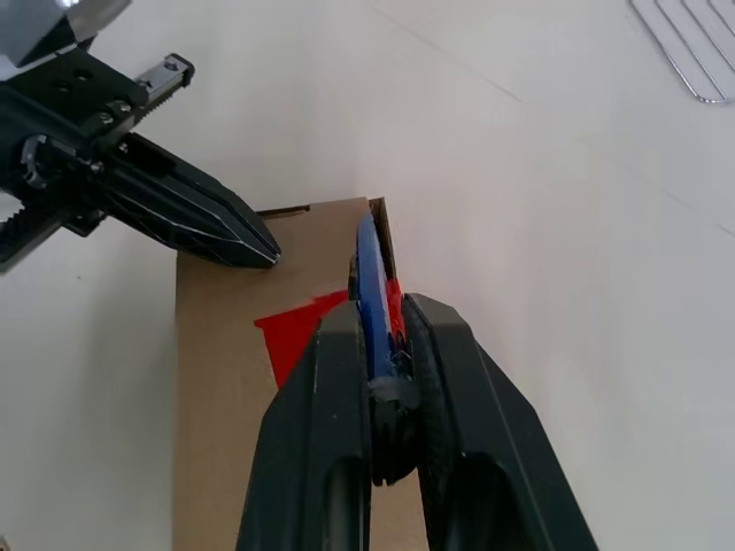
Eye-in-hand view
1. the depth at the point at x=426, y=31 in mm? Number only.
368
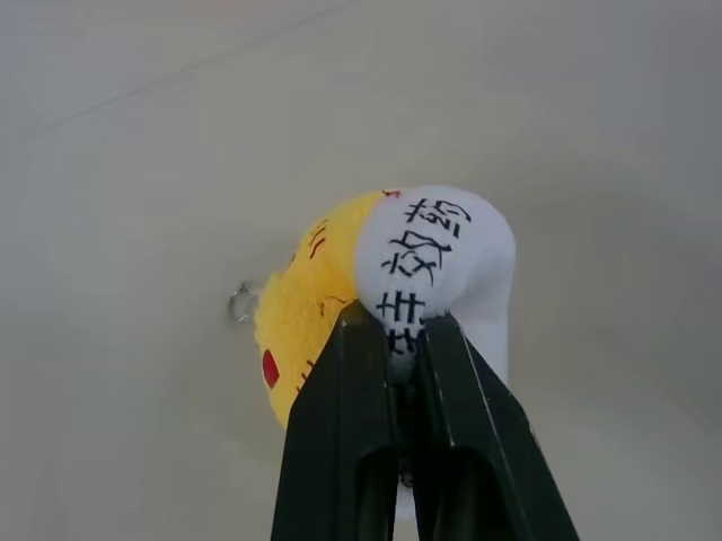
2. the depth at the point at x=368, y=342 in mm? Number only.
73
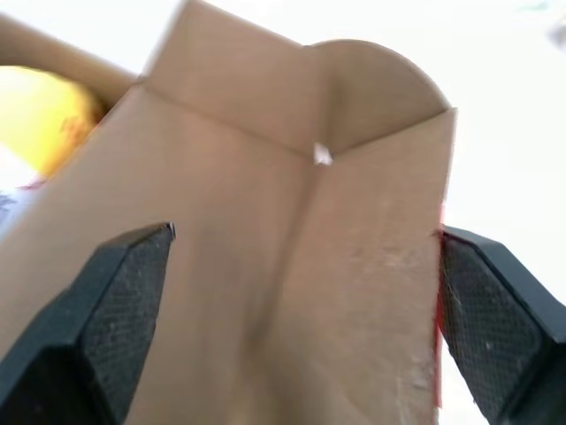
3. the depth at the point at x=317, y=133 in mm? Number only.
189
